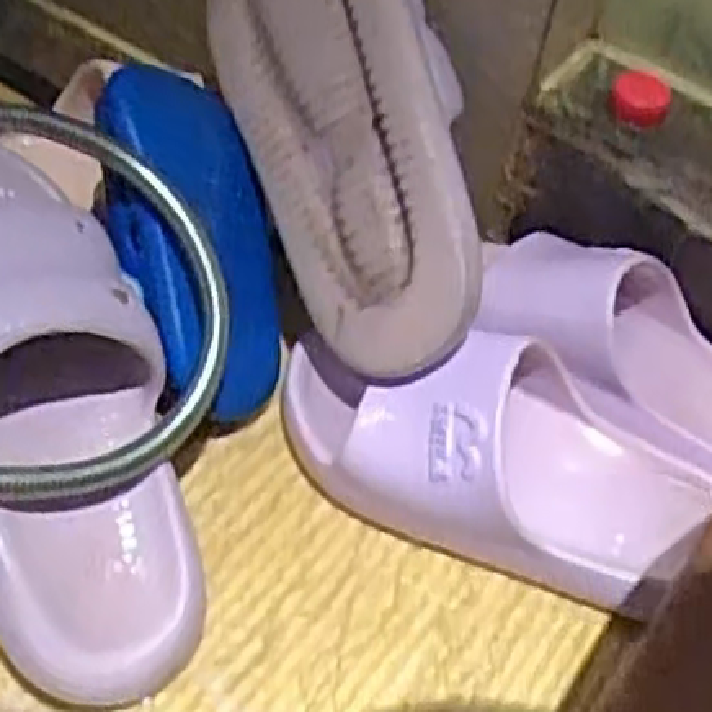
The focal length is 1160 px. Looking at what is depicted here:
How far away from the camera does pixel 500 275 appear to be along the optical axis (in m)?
0.604

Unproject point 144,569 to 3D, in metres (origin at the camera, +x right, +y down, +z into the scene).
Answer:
(-0.090, 0.091, 0.499)

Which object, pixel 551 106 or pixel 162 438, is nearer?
pixel 162 438

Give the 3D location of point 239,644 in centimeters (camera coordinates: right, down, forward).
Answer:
(-5.2, 12.7, 51.8)

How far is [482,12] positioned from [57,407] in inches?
12.19

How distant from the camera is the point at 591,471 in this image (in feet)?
1.759

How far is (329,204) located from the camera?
0.544 metres

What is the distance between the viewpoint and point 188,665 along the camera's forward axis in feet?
1.633

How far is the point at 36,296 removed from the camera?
466 mm

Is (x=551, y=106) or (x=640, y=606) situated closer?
(x=640, y=606)

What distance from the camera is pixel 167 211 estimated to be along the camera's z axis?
1.746 ft

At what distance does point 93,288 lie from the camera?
1.601ft

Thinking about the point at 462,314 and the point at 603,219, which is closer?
the point at 462,314

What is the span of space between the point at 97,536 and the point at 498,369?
7.49 inches

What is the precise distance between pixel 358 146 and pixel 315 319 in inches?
3.42

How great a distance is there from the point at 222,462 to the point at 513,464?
0.145m

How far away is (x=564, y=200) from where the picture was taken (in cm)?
61.1

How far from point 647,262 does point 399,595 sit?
218 mm

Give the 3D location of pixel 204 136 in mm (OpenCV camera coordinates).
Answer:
(-78, -114, 593)

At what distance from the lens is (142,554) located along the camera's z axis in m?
0.501

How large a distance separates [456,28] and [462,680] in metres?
0.347
